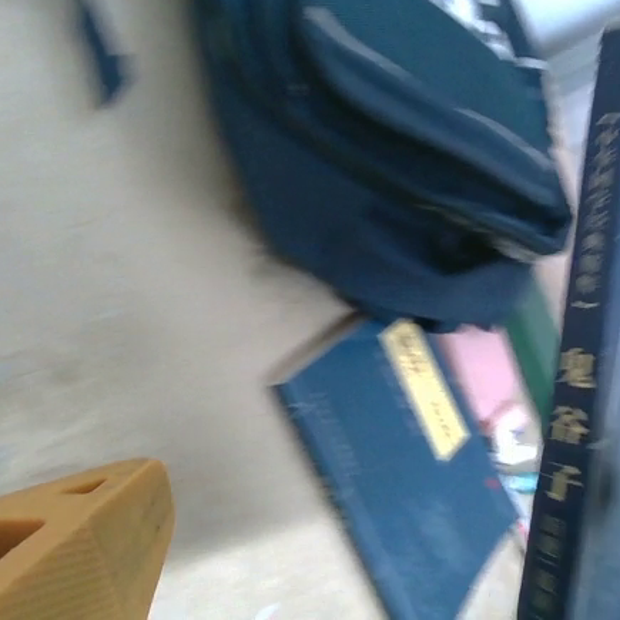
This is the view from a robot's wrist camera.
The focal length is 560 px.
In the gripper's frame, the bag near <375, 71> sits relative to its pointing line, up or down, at 4 centimetres up.
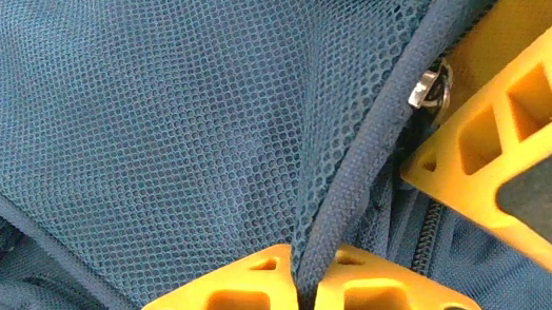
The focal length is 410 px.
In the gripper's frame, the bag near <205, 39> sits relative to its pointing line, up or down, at 4 centimetres up.
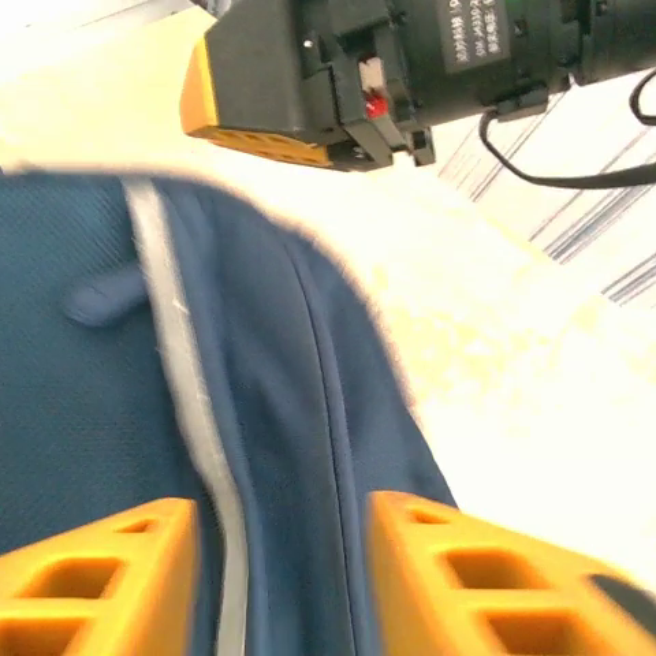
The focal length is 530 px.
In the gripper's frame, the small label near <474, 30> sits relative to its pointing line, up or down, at 8 centimetres up.
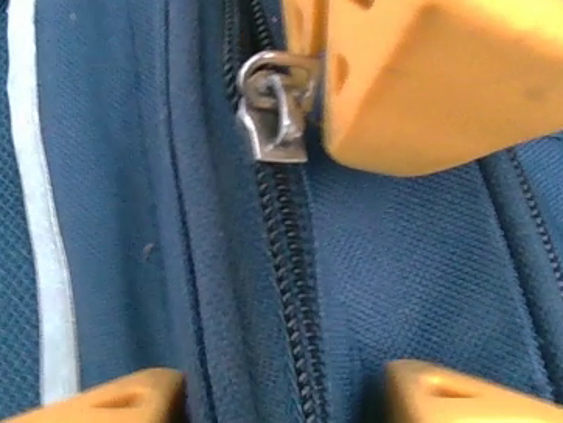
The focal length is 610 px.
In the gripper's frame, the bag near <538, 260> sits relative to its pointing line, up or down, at 2 centimetres up.
